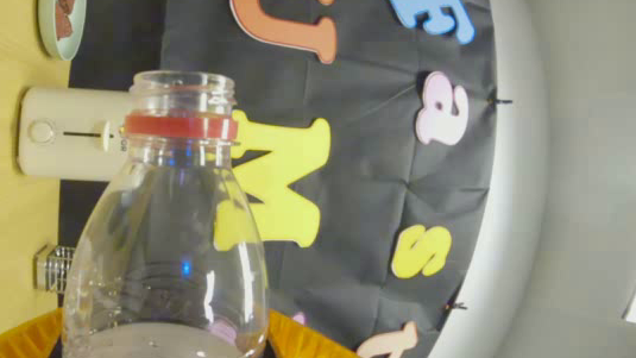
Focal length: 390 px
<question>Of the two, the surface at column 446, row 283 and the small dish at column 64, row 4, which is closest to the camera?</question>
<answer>the small dish at column 64, row 4</answer>
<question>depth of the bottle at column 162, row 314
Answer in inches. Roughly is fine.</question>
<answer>3 inches</answer>
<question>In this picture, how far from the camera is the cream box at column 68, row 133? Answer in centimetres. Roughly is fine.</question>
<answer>39 centimetres</answer>
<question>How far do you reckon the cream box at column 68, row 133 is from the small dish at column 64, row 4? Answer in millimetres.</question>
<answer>280 millimetres</answer>
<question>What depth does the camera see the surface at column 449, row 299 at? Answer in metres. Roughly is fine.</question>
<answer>1.41 metres</answer>
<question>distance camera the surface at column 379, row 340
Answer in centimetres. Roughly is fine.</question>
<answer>124 centimetres</answer>
